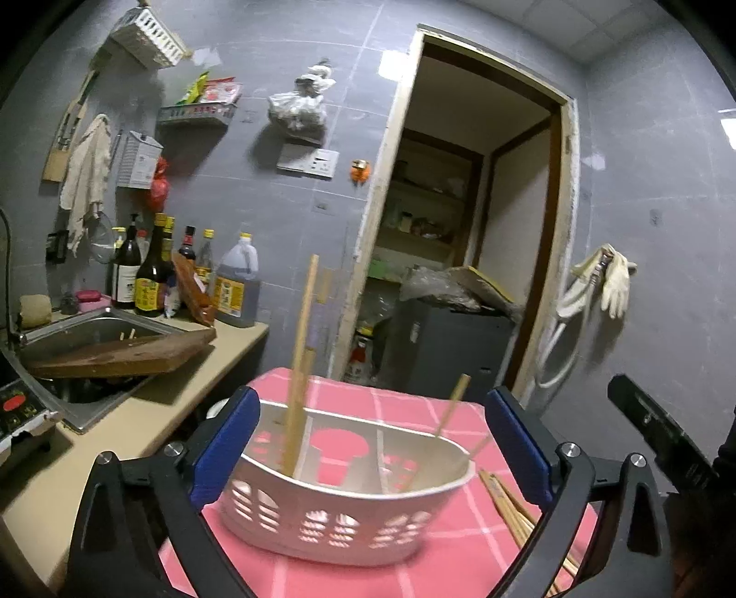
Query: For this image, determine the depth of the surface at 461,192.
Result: 2.02 m, roughly.
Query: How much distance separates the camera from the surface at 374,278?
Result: Roughly 2.07 m from the viewpoint.
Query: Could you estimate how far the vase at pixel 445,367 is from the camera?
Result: There isn't a vase in this view.
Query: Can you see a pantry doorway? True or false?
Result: True.
